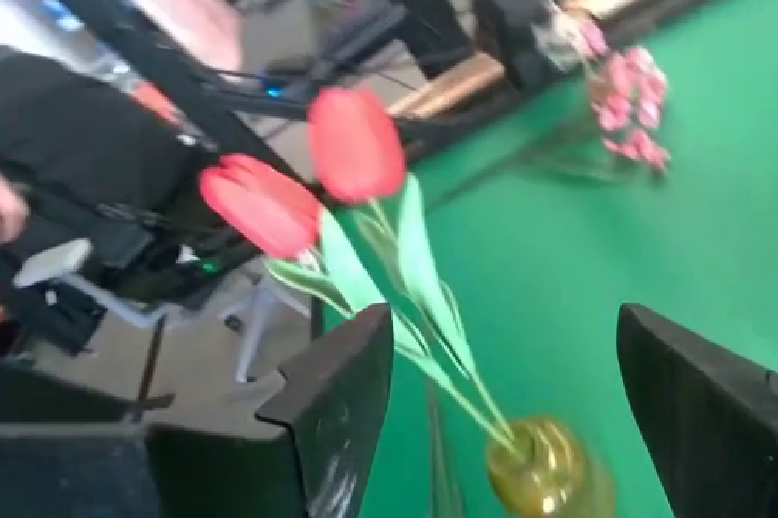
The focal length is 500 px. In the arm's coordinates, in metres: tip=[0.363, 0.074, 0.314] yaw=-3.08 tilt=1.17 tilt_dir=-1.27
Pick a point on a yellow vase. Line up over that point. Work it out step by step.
Yellow vase: pixel (540, 467)
Spot straight below the gripper: below the picture
Error right in the picture ≈ -0.070 m
Error up in the picture ≈ 0.038 m
Picture right, in the arm's axes = (cos(yaw), sin(yaw)) = (cos(-3.08), sin(-3.08)) = (-0.998, -0.062)
Picture up, in the arm's axes = (-sin(yaw), cos(yaw)) = (0.062, -0.998)
Move = error right * picture right + error up * picture up = -0.070 * (-0.998, -0.062) + 0.038 * (0.062, -0.998) = (0.072, -0.034) m
New position = tip + move = (0.363, 0.074) + (0.072, -0.034) = (0.435, 0.040) m
Distance to move = sqrt(0.072^2 + (-0.034)^2) = 0.080 m
Lined up before moving (within 0.02 m)? 0.080 >= 0.02, so no
